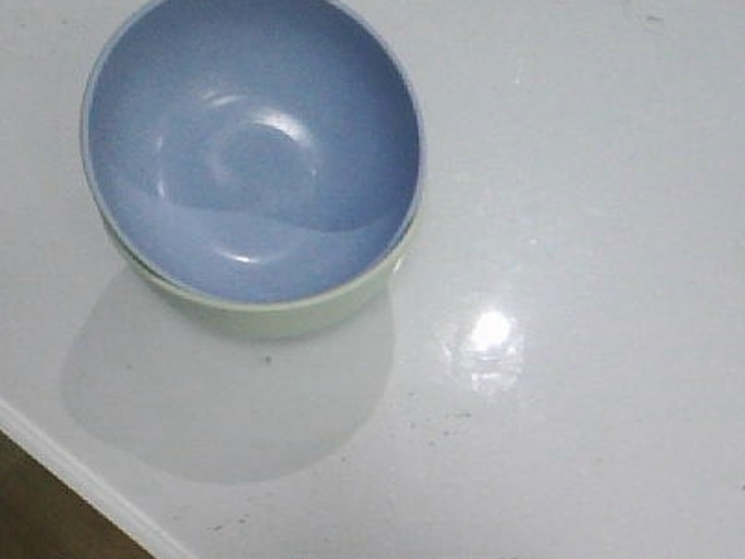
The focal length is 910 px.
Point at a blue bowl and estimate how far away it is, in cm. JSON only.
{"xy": [253, 139], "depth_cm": 41.8}
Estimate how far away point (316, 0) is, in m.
0.374
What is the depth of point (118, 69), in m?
0.361
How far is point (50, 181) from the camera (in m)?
0.440
